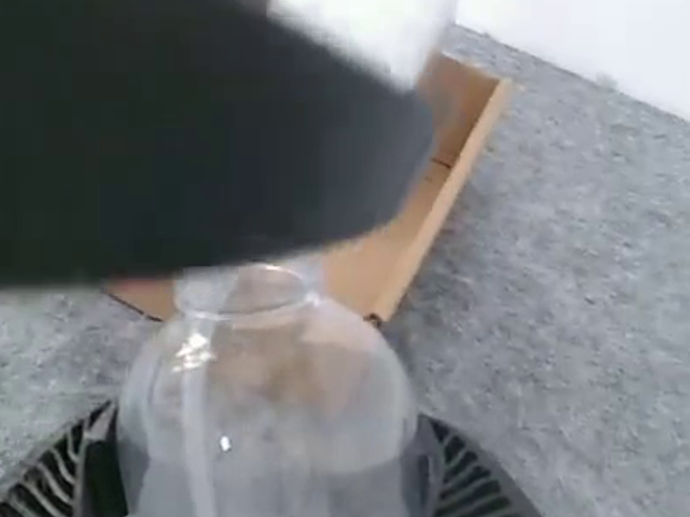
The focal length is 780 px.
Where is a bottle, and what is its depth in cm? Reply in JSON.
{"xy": [270, 417], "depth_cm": 10.9}
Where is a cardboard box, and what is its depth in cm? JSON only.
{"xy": [459, 89], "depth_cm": 36.4}
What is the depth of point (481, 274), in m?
0.289
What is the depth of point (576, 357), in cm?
27.1
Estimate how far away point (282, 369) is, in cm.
11.1
